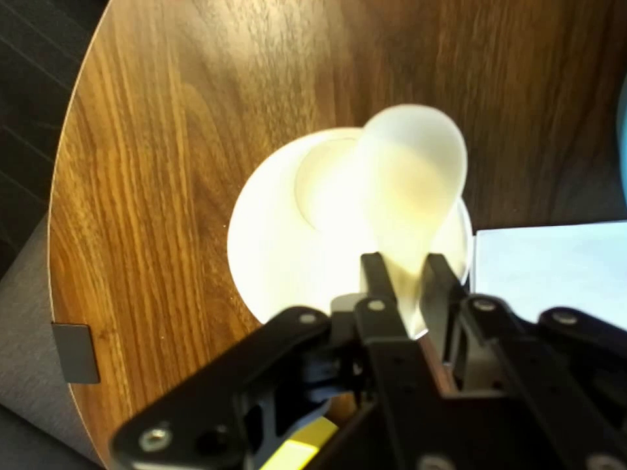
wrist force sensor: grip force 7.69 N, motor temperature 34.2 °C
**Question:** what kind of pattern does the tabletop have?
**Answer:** brown wood grain

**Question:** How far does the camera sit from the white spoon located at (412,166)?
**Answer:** ~6.9 inches.

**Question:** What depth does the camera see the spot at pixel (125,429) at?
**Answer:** ~3.3 inches.

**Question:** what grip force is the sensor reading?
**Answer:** the grip force reads 7.69 N.

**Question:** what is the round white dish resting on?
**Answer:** the round white dish is on the wooden table.

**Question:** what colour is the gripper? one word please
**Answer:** black

